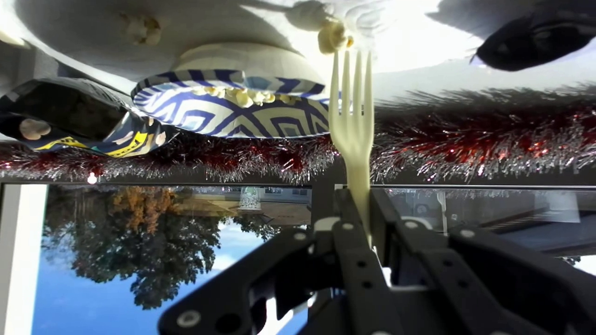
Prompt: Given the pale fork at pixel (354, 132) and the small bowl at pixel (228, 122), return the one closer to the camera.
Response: The pale fork

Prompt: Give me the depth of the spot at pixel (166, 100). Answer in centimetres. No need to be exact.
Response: About 22 cm

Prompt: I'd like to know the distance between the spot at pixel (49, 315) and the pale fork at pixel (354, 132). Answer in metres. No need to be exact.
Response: About 1.84 m

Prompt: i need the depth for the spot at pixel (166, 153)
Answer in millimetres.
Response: About 542 mm

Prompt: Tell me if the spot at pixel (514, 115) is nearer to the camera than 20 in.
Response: Yes

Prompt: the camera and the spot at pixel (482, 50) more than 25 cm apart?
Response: No

